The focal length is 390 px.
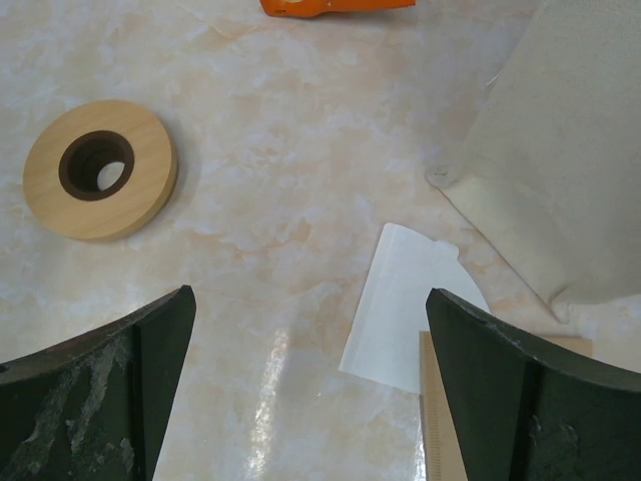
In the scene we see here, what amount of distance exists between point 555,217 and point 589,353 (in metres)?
0.10

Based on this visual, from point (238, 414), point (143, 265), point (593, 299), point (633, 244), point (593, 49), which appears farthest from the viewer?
point (143, 265)

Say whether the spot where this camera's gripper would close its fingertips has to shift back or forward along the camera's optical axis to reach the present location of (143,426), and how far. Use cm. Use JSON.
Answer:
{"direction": "back", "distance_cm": 4.4}

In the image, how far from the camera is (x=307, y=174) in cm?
32.3

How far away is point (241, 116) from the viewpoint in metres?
0.34

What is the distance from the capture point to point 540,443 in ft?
0.25

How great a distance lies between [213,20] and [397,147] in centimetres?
21.6

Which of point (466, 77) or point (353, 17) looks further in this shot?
point (353, 17)

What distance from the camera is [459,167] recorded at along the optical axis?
28.3cm

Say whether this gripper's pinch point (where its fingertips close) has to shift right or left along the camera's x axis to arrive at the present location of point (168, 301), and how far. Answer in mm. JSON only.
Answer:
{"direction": "left", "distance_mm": 45}

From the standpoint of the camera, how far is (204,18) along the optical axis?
37.0cm

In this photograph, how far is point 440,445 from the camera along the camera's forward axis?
262mm

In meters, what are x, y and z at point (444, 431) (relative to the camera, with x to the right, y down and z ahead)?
(0.084, 0.127, 0.263)

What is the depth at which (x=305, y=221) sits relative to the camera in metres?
0.31

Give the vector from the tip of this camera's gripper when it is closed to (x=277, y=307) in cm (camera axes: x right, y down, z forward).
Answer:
(-2.8, 2.8, 14.7)

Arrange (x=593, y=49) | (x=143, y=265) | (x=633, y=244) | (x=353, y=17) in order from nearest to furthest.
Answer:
(x=593, y=49), (x=633, y=244), (x=143, y=265), (x=353, y=17)

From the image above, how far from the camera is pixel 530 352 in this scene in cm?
8.7

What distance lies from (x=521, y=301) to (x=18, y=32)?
0.51 meters

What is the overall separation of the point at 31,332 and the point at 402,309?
286 mm

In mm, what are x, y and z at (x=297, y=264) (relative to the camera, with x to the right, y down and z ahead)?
(-17, 16, 304)

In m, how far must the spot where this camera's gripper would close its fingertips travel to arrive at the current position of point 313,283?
0.15

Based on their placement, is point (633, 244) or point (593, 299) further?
point (593, 299)

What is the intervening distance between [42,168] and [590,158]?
0.38 m

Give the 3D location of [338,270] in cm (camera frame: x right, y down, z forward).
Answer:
(1.4, 2.0, 30.1)

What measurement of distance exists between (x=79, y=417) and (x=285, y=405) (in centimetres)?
21.8

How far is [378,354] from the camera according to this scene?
11.09 inches
